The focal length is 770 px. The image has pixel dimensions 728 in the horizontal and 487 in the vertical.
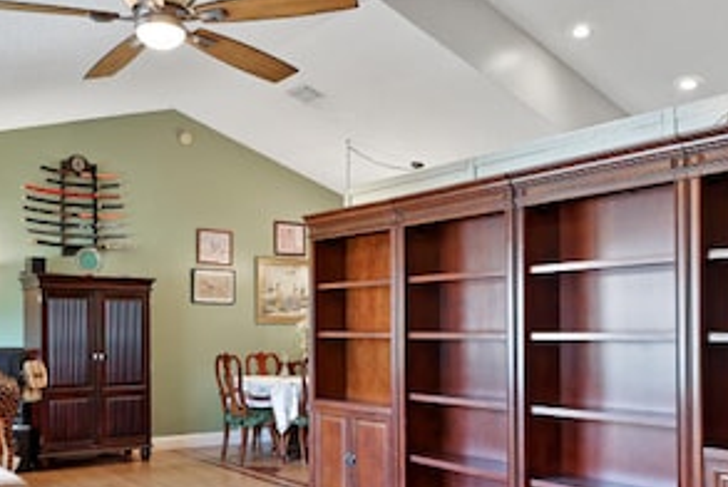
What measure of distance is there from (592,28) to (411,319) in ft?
8.76

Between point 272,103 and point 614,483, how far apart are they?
16.0ft

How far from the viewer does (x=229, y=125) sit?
830 centimetres

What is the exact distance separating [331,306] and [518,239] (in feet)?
5.56

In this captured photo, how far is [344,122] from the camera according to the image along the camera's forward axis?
289 inches

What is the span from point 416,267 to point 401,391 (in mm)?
727

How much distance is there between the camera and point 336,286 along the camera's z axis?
5.04 m

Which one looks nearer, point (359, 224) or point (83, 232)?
point (359, 224)

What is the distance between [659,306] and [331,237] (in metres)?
2.13

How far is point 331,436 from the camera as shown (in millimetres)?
4874

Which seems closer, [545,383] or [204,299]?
[545,383]

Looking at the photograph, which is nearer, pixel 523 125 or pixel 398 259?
pixel 398 259

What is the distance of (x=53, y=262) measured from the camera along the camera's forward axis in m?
7.35

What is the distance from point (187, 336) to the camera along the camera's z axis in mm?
8174

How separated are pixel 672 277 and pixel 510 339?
757mm

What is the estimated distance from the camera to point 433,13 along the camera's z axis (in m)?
5.54

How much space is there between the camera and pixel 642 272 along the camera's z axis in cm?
374

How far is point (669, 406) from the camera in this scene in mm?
3601

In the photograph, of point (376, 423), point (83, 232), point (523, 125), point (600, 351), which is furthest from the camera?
point (83, 232)

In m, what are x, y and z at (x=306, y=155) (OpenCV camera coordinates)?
(-0.66, -0.94, 8.49)

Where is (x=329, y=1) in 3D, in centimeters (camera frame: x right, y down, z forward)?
(-15, -94, 312)

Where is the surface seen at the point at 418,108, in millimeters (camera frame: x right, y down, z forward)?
(402, -1067, 6451)

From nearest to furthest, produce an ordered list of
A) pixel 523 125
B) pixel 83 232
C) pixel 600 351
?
pixel 600 351 < pixel 523 125 < pixel 83 232
